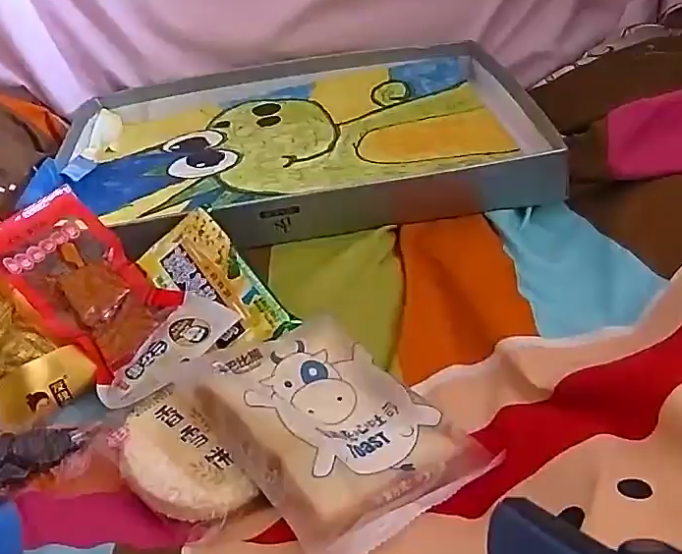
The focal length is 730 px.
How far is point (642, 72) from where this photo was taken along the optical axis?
1.613 ft

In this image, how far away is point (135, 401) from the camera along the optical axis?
344 mm

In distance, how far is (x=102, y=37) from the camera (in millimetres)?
620

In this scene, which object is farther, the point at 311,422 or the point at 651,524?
the point at 311,422

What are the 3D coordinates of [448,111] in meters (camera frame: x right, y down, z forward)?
(0.089, -0.135, 0.583)

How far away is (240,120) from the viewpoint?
0.616 meters

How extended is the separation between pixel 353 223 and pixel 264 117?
213 mm

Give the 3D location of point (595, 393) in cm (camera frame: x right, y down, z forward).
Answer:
(11.5, 5.0, 31.2)

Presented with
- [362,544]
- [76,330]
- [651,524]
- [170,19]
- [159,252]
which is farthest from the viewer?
[170,19]

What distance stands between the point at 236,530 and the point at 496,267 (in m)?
0.200

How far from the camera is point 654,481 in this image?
0.822 feet

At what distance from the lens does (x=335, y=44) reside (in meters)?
0.635

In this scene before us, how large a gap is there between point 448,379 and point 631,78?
11.35 inches

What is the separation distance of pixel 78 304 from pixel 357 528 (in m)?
0.203

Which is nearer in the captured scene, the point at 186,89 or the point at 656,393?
the point at 656,393

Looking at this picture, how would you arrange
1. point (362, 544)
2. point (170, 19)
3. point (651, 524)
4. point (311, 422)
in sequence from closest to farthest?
point (651, 524), point (362, 544), point (311, 422), point (170, 19)

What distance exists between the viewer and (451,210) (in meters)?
0.444

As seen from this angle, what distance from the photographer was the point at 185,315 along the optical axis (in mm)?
384

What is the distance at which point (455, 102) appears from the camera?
1.960 ft

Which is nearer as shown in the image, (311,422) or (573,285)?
(311,422)

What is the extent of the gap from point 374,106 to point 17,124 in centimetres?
30.0

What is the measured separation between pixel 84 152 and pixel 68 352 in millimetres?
267

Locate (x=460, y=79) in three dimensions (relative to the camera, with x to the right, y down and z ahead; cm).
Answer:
(10.8, -17.6, 62.7)
